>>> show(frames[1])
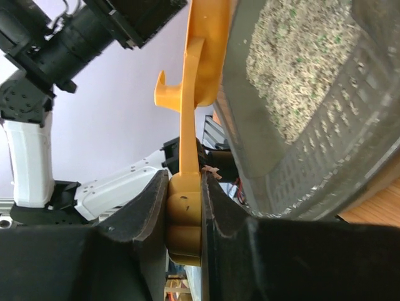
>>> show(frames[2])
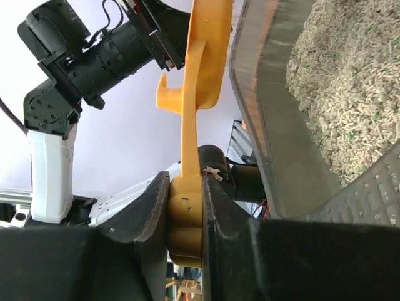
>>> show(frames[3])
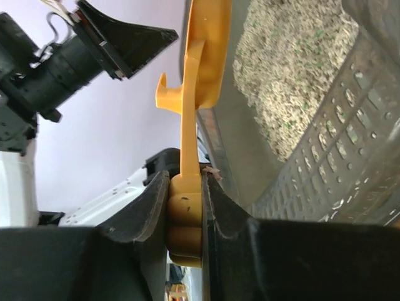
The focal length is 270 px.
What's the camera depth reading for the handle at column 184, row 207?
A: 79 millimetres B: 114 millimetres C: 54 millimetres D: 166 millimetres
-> B
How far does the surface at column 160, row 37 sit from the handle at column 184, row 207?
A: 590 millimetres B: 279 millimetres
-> B
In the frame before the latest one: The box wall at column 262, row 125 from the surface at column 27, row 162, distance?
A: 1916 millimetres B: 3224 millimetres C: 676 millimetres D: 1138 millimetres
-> C
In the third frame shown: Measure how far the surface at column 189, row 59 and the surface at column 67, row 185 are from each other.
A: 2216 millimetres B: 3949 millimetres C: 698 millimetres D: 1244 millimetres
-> C
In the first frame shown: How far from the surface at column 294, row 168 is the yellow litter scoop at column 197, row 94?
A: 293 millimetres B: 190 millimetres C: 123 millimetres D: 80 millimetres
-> C
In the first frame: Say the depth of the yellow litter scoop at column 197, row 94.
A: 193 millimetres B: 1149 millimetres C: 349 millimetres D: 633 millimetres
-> A
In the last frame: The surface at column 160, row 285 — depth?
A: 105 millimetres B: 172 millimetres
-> A
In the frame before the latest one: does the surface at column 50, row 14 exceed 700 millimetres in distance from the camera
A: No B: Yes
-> A
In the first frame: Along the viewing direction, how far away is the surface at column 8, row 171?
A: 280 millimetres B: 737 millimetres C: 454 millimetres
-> B
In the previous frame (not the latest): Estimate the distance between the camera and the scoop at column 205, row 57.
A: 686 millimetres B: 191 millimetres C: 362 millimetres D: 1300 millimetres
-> B
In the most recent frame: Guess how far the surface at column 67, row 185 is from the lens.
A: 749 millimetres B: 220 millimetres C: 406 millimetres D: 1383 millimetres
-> A
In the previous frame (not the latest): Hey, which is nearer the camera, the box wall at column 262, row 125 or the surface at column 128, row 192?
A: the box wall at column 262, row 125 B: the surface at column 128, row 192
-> A
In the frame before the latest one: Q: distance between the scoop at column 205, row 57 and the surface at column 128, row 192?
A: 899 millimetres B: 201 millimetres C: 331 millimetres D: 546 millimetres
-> C
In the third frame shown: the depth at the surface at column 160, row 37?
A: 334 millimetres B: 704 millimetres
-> A
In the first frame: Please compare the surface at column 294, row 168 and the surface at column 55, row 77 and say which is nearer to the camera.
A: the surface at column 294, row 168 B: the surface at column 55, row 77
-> A
